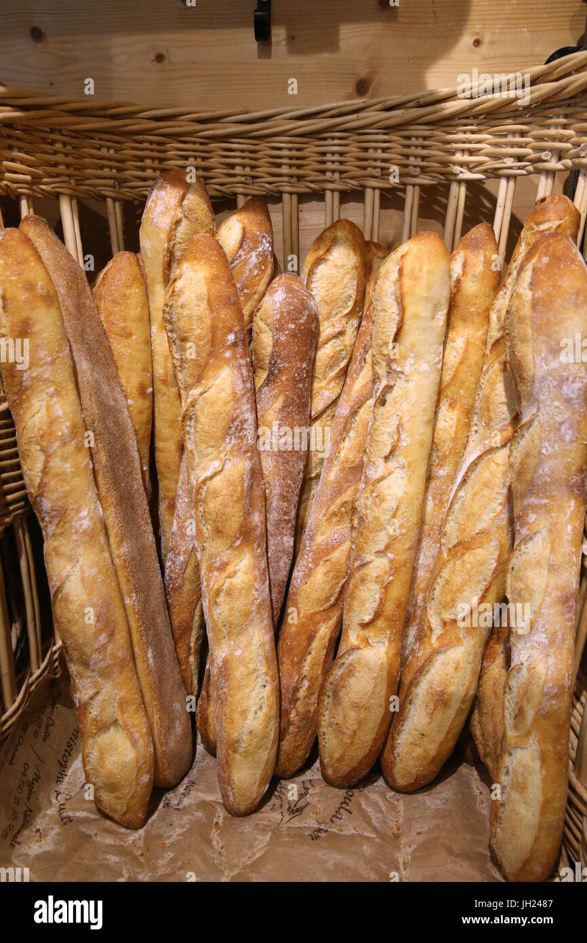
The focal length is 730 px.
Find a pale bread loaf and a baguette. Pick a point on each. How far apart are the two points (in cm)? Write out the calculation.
Pale bread loaf: pixel (225, 517), depth ≈ 59.4 cm
Baguette: pixel (466, 560), depth ≈ 58.8 cm
Difference in the image plane ≈ 19.7 cm
Depth difference = 59.4 − 58.8 = 0.6 cm
Straight-line distance = √(difference in the image plane² + depth difference²) = √(19.7² + 0.6²) = 19.7 cm
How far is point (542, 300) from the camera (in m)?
0.531
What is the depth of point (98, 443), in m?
0.595
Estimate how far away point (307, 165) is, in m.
0.683
